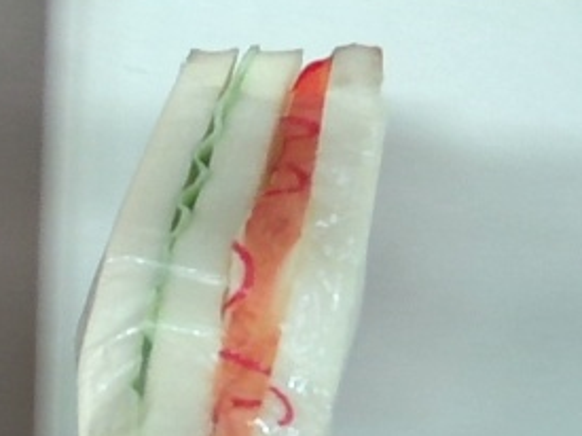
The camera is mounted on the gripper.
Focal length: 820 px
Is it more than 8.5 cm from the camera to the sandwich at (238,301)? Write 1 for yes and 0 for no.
1

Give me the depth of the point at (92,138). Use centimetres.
28.9 cm

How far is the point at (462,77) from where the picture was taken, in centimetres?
28.9 cm

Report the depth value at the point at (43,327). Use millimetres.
309 mm

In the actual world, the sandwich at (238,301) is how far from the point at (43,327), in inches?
8.0 in

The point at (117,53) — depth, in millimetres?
282 mm

